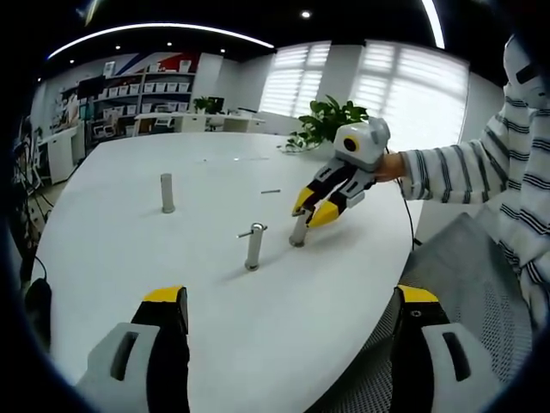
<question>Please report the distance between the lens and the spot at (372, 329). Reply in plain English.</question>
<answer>The distance between the lens and the spot at (372, 329) is 17 centimeters.</answer>
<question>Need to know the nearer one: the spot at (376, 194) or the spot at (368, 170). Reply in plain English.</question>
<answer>Of the two, the spot at (376, 194) and the spot at (368, 170), the one nearest the camera is the spot at (368, 170).</answer>
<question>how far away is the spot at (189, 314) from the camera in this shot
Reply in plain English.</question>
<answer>The camera sees the spot at (189, 314) at a depth of 14 centimeters.</answer>
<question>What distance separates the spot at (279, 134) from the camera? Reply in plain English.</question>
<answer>Along the camera's viewing axis, the spot at (279, 134) is 361 centimeters out.</answer>
